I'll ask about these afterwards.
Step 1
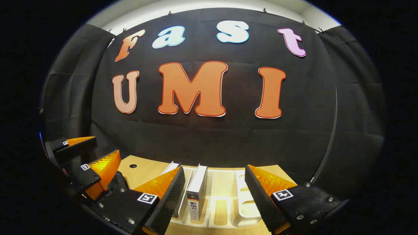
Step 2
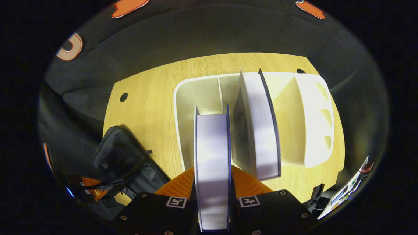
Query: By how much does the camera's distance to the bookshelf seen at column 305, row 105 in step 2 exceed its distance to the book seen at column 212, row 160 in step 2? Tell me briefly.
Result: 68 mm more distance.
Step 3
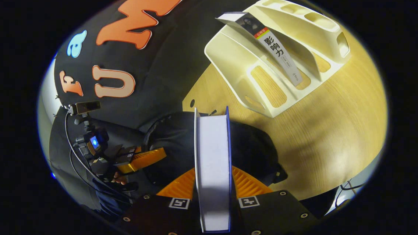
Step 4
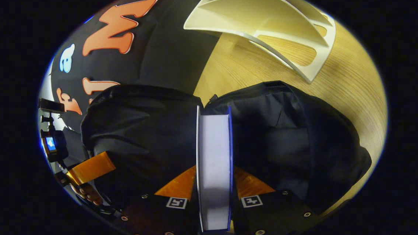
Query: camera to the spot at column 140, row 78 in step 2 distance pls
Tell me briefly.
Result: Looks like 477 mm.
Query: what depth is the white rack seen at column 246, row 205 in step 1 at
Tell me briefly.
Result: Depth: 249 mm.
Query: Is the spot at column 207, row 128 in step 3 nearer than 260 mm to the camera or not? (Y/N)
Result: Y
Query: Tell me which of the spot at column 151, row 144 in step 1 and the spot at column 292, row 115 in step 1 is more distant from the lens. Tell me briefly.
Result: The spot at column 151, row 144 in step 1, I'd say.
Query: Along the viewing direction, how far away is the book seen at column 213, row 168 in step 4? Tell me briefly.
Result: Maybe 101 mm.
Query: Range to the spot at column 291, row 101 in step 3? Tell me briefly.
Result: Estimated at 234 mm.
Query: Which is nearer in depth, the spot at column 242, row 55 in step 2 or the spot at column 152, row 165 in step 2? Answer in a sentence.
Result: The closer one is the spot at column 152, row 165 in step 2.
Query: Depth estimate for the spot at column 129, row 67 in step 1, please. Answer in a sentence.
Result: The spot at column 129, row 67 in step 1 sits about 559 mm away.
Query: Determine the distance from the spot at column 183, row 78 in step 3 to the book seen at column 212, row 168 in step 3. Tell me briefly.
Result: Looks like 670 mm.
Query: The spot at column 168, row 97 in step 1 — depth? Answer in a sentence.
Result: The depth is 565 mm.
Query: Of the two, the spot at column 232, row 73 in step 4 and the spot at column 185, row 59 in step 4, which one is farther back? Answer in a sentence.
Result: It would be the spot at column 185, row 59 in step 4.
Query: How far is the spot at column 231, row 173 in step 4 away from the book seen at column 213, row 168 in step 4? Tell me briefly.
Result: About 17 mm, straight-line.
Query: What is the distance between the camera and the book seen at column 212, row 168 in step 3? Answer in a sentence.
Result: I'd say 104 mm.
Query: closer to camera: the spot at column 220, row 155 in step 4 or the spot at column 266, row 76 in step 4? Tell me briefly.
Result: Going with the spot at column 220, row 155 in step 4.
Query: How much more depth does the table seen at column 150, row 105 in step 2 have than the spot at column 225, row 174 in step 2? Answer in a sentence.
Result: Depth difference is 316 mm.
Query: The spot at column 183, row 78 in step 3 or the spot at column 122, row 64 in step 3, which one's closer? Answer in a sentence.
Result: The nearer one is the spot at column 122, row 64 in step 3.
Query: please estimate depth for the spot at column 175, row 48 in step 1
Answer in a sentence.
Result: I'd estimate 505 mm.
